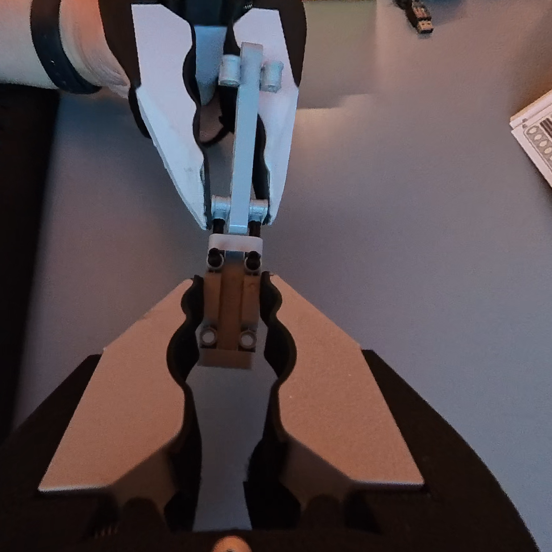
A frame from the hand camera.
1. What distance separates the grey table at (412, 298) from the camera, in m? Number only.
0.231
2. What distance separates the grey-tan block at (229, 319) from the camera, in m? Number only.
0.143
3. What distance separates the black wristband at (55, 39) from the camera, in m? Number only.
0.239
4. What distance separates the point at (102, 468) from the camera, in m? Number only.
0.060
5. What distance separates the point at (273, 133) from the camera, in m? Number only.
0.166
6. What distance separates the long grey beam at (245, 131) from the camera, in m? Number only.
0.148
